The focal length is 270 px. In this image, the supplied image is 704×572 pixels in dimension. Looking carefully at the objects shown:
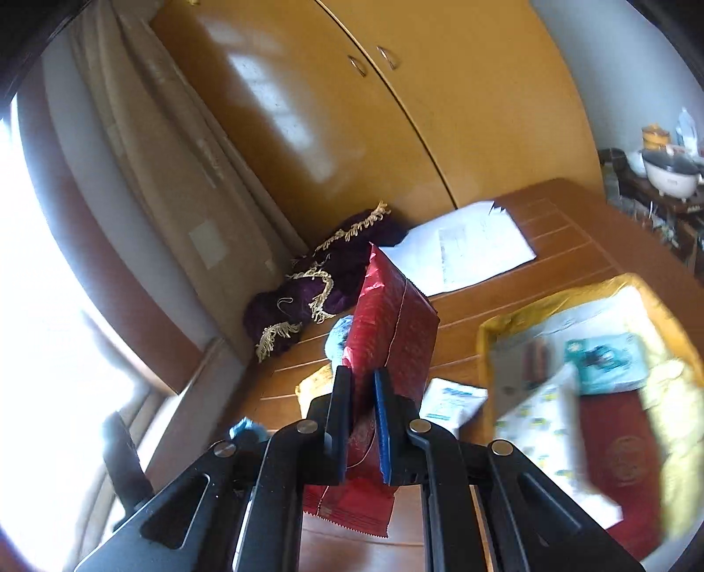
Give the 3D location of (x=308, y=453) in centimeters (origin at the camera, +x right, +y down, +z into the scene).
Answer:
(-1.5, 4.4, 6.9)

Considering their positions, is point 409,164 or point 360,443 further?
point 409,164

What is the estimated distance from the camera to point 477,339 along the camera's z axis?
28.5 cm

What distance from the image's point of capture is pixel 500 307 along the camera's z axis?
0.981 feet

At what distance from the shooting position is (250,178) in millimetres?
601

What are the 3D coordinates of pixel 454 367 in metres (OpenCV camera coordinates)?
(0.103, 0.069, 0.275)

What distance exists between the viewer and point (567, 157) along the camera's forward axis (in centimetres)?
42.4

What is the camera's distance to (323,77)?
44.2 cm

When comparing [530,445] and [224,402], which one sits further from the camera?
[224,402]

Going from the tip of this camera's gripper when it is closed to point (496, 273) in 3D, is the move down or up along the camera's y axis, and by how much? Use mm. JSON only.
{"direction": "up", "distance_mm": 78}

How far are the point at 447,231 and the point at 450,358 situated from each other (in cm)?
31.6

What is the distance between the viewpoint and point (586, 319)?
19.9cm

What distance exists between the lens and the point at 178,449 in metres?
0.339

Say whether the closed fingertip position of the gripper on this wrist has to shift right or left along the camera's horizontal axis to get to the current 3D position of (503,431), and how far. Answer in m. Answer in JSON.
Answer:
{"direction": "right", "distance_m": 0.092}

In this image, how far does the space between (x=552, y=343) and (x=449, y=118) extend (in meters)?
0.489

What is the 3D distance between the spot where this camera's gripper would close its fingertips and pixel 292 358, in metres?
0.367

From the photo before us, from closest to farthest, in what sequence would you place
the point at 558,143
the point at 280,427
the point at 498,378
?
the point at 498,378
the point at 280,427
the point at 558,143

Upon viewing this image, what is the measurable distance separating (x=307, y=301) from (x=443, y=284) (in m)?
0.263

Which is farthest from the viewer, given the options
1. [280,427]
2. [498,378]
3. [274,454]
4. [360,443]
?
[280,427]

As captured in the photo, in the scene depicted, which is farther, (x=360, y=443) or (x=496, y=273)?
(x=496, y=273)

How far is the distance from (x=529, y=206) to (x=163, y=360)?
29.13 inches

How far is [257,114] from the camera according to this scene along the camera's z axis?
512 mm

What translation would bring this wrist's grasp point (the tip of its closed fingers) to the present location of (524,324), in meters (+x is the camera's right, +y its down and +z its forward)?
(0.154, -0.017, 0.091)

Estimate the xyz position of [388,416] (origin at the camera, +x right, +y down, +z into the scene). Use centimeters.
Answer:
(1.0, 3.7, 8.3)

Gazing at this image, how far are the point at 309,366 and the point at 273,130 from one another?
1.800 feet

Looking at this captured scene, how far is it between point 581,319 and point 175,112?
82.1 centimetres

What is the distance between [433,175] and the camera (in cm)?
55.2
